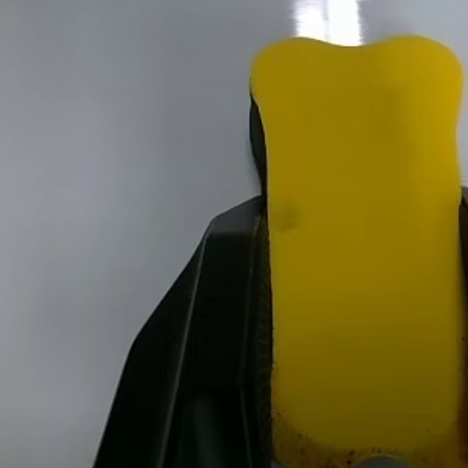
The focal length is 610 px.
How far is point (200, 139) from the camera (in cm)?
11.8
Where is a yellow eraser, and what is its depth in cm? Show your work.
Position in the image: (359, 273)
Endpoints: (355, 43), (378, 457)
Apparent size = √((378 - 355)² + (457 - 43)²) = 415 px
Physical size ≈ 6.1 cm
Depth = focal length · physical size / apparent size = 610 · 6.1 / 415 = 9.0 cm
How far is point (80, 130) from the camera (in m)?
0.117
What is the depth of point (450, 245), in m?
0.088
